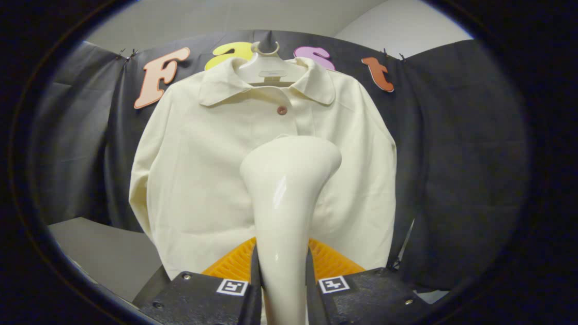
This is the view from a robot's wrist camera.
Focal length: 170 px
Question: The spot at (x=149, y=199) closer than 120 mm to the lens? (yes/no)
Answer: no

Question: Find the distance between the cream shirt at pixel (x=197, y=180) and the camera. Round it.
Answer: That's 19 cm.

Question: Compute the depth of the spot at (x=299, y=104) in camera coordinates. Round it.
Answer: Estimated at 24 cm.

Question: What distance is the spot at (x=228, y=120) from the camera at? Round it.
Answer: It's 22 cm away.

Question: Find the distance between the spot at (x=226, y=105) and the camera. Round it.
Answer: 22 cm.

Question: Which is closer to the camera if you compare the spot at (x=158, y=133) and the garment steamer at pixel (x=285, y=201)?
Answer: Closer: the garment steamer at pixel (x=285, y=201)

